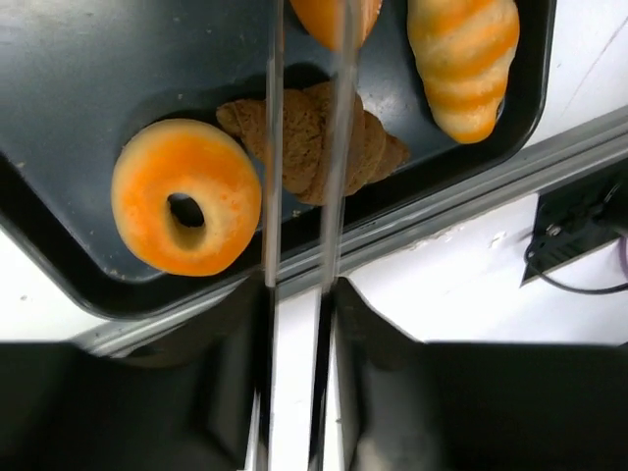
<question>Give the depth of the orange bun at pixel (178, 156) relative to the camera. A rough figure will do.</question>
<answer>8 inches</answer>
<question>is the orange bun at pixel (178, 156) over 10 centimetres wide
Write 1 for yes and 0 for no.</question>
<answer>0</answer>
